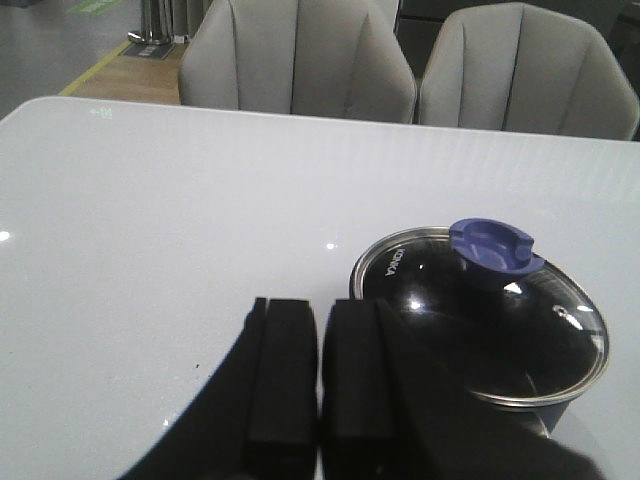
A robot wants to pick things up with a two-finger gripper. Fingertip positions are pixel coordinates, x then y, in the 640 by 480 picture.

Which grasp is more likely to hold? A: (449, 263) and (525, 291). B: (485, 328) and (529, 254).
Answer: B

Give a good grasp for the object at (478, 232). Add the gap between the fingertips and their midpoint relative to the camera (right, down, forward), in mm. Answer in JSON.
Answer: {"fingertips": [[426, 259], [551, 295]], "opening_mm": 83, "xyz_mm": [113, 39, 339]}

